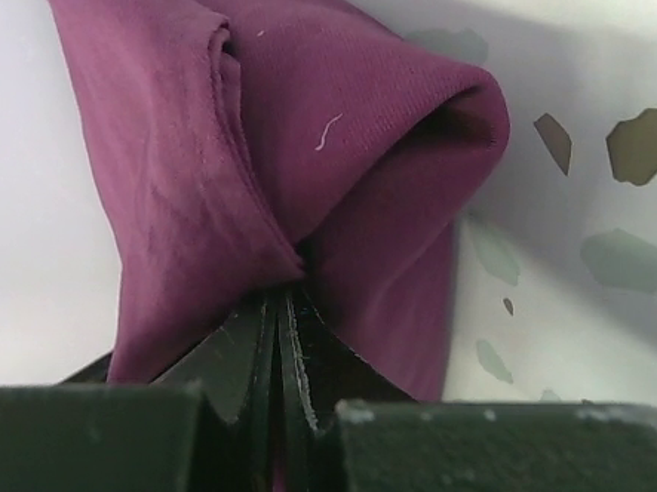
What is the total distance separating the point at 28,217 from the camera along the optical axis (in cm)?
63.0

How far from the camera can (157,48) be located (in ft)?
0.349

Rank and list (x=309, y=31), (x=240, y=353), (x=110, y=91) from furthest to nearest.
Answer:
(x=110, y=91) → (x=309, y=31) → (x=240, y=353)

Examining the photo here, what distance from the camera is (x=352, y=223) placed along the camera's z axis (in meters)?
0.114

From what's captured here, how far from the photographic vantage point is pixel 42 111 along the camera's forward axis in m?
0.592

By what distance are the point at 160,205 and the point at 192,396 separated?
7.7 centimetres

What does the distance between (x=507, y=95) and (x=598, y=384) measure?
7.5cm

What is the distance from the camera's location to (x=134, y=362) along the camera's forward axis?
0.129m

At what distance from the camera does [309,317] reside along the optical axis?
112 mm

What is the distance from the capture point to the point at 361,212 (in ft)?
0.371

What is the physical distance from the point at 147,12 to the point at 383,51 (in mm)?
52

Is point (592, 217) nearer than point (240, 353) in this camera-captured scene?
No

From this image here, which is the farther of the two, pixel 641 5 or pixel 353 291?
pixel 353 291

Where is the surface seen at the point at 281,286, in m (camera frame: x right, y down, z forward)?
(-0.011, 0.009, 0.132)

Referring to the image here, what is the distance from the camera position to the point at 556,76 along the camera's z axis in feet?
0.396

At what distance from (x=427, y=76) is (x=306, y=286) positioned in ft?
0.158

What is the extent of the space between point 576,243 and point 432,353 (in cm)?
6.4

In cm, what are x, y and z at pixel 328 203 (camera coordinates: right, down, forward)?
(0.0, -0.8, 10.6)

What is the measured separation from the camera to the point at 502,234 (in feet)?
0.508

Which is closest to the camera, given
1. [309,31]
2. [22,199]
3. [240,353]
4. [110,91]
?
[240,353]

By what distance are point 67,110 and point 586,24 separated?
604mm

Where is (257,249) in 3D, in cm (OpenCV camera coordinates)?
(-1.3, 0.1, 10.6)

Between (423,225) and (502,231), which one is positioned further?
(502,231)
